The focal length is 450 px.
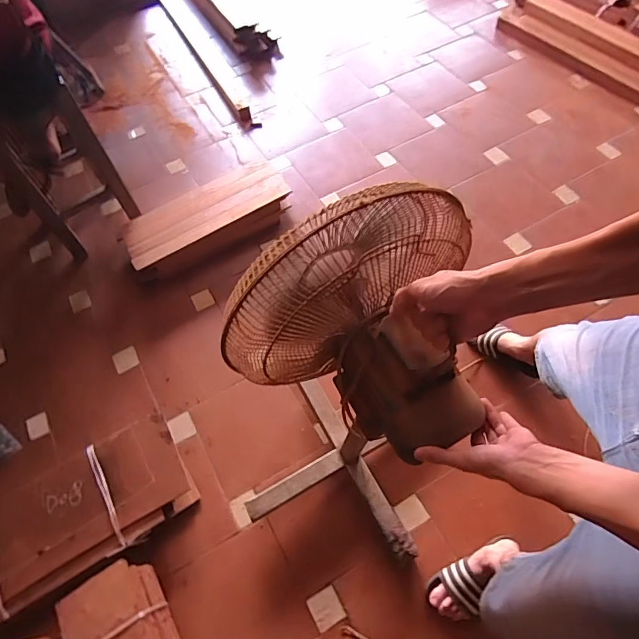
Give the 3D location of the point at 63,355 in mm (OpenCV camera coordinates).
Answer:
(-833, 118, 1451)

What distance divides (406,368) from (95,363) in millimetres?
1202

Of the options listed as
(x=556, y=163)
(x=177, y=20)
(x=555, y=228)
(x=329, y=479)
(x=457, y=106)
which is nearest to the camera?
(x=329, y=479)

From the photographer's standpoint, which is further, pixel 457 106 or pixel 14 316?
pixel 457 106

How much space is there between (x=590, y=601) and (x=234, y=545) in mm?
842

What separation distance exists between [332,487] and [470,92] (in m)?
1.75

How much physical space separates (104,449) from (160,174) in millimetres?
1078

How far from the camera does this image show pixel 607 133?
175.5 cm

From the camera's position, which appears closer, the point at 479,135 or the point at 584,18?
the point at 479,135

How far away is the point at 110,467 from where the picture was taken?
3.828 ft

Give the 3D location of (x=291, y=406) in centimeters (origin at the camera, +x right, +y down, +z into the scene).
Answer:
(-8.2, 25.8, 131.1)

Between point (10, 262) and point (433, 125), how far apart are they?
173.4 centimetres

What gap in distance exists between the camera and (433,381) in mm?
587

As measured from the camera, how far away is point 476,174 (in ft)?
5.54

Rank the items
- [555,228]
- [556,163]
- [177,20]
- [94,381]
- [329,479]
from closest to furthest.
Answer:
[329,479] < [94,381] < [555,228] < [556,163] < [177,20]

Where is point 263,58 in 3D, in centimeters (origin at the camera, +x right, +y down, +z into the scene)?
(-25.8, -119.3, 203.8)

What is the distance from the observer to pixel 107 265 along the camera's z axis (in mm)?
1527

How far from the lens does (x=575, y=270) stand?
1.409 ft

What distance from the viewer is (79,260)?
1.55 meters

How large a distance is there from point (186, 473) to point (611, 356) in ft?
3.30

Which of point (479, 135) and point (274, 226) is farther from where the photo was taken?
point (479, 135)

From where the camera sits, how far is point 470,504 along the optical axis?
45.10 inches

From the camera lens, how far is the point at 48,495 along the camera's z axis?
1.14 m
